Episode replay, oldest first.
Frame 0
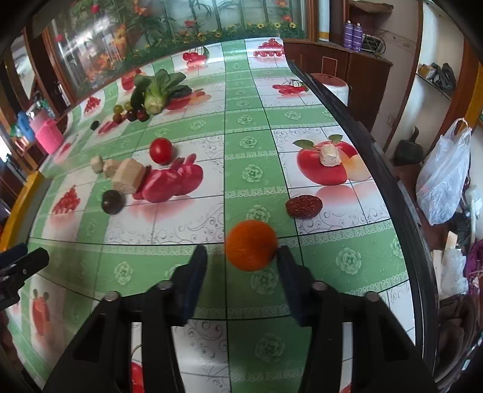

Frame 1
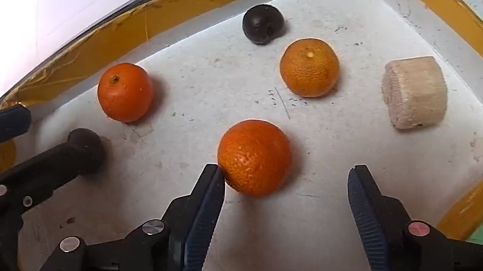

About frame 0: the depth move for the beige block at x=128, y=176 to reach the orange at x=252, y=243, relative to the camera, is closer
